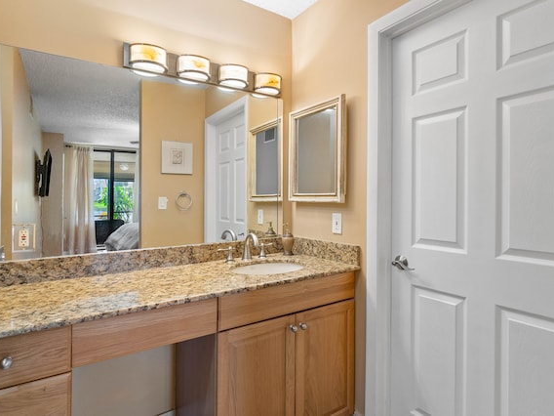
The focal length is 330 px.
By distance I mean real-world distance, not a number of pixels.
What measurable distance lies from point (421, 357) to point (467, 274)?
0.49m

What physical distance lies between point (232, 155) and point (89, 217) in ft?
2.97

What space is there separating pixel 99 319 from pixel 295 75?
191 cm

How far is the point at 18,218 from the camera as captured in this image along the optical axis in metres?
1.44

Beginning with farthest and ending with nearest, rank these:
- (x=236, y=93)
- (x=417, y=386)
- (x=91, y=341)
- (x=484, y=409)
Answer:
(x=236, y=93), (x=417, y=386), (x=484, y=409), (x=91, y=341)

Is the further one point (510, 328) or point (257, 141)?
point (257, 141)

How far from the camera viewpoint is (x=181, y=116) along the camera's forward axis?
190cm

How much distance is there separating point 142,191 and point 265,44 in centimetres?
128

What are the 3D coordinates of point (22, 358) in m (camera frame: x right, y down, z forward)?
(-0.75, 0.45, 0.98)

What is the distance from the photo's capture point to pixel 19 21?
1468 millimetres

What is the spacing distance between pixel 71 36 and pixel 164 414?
1.99 m

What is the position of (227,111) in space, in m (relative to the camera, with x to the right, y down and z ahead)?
(-0.31, -0.62, 2.09)

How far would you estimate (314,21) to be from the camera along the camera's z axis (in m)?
2.12

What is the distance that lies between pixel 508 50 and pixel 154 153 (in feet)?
5.63

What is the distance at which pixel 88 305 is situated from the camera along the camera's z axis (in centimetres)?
116

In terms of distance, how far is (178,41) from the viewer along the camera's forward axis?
1863 millimetres

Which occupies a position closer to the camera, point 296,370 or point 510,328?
point 510,328

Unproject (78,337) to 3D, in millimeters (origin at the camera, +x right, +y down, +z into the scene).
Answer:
(-645, 420, 1073)

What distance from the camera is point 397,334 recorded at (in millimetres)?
1675

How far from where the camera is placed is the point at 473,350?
135cm

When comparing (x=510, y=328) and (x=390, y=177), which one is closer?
(x=510, y=328)

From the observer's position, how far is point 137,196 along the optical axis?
1.79 meters

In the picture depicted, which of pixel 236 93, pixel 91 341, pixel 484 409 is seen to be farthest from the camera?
pixel 236 93
